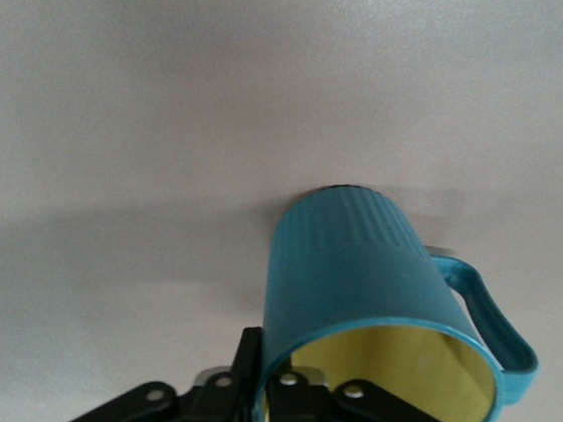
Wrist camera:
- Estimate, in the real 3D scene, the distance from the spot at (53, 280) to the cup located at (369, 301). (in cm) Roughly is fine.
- about 18 cm
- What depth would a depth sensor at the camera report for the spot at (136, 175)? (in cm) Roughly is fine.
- about 19 cm
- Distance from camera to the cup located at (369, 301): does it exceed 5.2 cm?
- yep
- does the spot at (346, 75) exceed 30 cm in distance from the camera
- nope
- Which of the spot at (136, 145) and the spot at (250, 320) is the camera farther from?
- the spot at (250, 320)
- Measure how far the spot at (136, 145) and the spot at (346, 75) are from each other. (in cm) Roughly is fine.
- about 10 cm
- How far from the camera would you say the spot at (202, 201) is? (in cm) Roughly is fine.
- about 19 cm
